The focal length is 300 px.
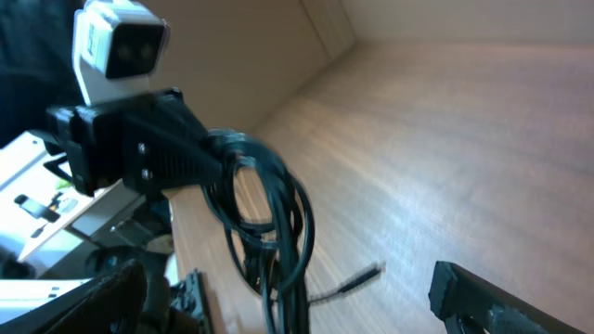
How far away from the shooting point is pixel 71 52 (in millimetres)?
231

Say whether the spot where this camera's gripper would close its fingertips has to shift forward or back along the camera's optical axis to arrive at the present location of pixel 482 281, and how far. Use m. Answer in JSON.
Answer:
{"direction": "back", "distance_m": 0.017}

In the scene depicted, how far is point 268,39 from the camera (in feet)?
2.853

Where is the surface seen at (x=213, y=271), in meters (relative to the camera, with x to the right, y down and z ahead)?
(-0.156, 0.205, 0.585)

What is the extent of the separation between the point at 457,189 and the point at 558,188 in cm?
10.8

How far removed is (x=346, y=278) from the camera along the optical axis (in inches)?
16.45

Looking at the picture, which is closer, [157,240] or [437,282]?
[437,282]

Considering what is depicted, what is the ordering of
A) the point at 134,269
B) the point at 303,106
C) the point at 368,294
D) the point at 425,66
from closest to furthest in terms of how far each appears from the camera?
the point at 134,269 < the point at 368,294 < the point at 425,66 < the point at 303,106

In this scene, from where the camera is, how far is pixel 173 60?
806 millimetres

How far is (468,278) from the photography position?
0.080m

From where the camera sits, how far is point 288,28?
2.876ft

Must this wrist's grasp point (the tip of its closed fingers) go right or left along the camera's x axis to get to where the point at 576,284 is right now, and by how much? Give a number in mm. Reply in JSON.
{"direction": "right", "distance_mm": 268}

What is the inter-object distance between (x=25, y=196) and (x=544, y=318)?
2.421 m

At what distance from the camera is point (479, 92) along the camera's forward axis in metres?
0.523

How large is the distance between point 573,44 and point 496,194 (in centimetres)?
31.8

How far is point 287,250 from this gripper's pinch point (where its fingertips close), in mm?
67

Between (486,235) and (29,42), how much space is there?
1.577 ft

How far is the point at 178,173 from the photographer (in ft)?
0.692

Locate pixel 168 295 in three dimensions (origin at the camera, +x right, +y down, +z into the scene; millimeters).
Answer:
(-176, 182, 420)

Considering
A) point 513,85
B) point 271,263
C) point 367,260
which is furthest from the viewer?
point 513,85

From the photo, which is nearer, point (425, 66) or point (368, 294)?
point (368, 294)

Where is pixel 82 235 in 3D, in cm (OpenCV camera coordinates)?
(-157.0, 51.0, 220.8)

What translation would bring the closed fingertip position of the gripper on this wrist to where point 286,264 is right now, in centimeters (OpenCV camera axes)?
(-0.4, 1.8, 6.6)

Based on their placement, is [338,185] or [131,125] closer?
[131,125]

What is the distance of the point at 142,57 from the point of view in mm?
212

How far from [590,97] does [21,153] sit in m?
2.789

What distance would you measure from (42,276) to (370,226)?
2870 mm
